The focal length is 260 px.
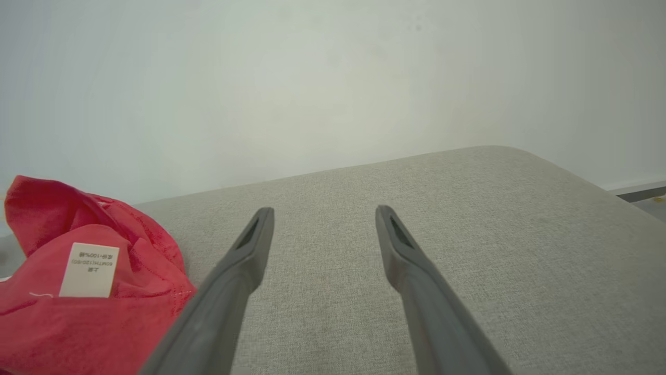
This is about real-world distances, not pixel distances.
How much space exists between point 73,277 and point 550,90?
2.752 feet

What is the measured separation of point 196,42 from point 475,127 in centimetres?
64.5

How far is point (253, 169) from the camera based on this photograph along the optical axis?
0.640 meters

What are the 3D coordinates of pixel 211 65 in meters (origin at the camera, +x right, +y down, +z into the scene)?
(-0.260, -0.300, 0.529)

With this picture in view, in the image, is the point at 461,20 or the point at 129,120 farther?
the point at 129,120

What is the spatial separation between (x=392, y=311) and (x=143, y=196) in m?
0.732

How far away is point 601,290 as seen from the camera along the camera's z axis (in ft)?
0.604

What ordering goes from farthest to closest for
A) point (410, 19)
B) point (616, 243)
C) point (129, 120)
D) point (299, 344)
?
point (129, 120), point (410, 19), point (616, 243), point (299, 344)

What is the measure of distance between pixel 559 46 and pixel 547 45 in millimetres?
30

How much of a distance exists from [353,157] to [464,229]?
411 mm

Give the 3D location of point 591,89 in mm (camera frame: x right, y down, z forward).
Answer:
(598, -275, 559)

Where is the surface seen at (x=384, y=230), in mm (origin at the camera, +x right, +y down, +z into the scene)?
(19, 9, 96)

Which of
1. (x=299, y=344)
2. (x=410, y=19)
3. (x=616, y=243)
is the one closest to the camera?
(x=299, y=344)

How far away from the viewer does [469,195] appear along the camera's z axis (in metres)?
0.310

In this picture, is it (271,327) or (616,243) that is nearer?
(271,327)

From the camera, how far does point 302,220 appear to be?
1.022 feet

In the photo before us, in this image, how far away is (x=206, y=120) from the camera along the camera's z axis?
22.87 inches

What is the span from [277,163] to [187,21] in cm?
33.5

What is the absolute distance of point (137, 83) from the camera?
539 mm

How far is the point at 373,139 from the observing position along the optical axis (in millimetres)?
612

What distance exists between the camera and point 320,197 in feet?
1.170

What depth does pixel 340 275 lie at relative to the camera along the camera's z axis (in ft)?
0.757
